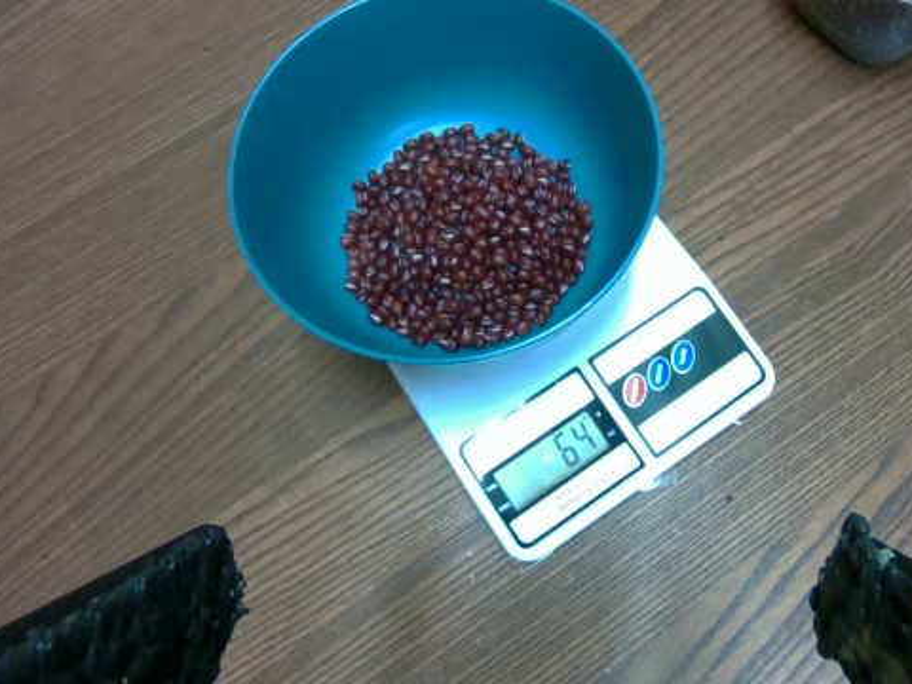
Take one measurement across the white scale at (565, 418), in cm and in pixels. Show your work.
True size ~ 15.3 cm
Edges: (455, 469), (721, 296)
Size in the image = sqrt((721 - 455)**2 + (469 - 296)**2) = 317 px
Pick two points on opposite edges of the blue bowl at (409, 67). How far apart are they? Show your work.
True size ~ 16.7 cm
Edges: (228, 181), (660, 181)
Size in the image = 660 - 228 = 432 px
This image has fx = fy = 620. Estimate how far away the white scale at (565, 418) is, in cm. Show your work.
Depth = focal length * true size / size in the image = 620 * 15.3 / 317 = 29.9 cm
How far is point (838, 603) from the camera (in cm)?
9.2
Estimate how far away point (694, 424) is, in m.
0.291
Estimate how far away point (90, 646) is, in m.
0.065
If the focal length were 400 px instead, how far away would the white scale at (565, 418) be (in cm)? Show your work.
Depth = focal length * true size / size in the image = 400 * 15.3 / 317 = 19.3 cm
